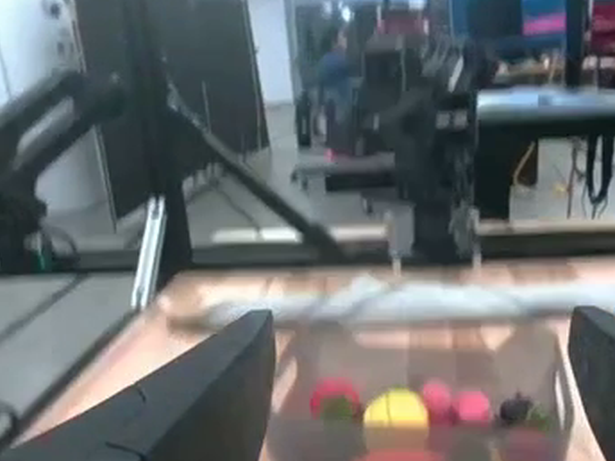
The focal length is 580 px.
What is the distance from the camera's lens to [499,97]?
1.266 metres

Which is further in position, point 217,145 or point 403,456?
point 217,145

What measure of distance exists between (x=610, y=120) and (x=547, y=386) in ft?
2.962

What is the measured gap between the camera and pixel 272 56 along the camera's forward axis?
5.189 metres

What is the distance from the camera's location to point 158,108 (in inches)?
30.38

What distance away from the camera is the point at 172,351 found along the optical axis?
0.615 metres

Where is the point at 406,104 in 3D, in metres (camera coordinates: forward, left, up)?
(0.557, -0.097, 0.122)

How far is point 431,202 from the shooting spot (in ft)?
2.495

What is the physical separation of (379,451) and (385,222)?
0.598 m

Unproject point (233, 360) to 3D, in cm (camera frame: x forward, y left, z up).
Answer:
(8.4, 1.0, -1.8)

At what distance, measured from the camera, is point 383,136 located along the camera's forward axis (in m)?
0.589

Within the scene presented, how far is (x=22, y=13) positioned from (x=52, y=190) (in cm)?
120.9

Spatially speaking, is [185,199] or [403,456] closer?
[403,456]

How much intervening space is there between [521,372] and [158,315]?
436 millimetres

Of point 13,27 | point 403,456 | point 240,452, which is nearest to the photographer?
point 240,452

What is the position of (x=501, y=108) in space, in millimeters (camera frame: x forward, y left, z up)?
(1134, -392, 247)

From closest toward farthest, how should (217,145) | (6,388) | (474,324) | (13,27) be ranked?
(474,324)
(217,145)
(6,388)
(13,27)

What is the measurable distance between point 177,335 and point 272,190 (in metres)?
0.234

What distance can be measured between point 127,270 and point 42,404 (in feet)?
1.051

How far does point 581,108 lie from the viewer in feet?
3.621

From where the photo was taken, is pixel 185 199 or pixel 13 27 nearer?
pixel 185 199

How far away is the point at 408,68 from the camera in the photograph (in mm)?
582

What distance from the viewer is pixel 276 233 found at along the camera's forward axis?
90.8 cm
